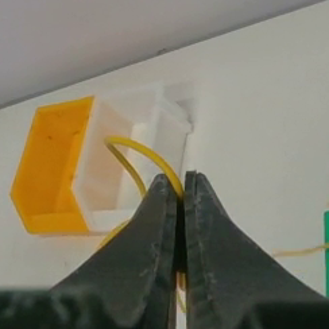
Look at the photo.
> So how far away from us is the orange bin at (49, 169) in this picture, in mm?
861 millimeters.
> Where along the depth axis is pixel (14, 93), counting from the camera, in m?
1.05 meters.
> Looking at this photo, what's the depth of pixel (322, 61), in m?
0.71 meters.
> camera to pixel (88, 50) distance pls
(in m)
0.92 meters.
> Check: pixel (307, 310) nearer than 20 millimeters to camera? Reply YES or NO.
NO.
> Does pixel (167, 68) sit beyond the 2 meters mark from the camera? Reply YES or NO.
NO.
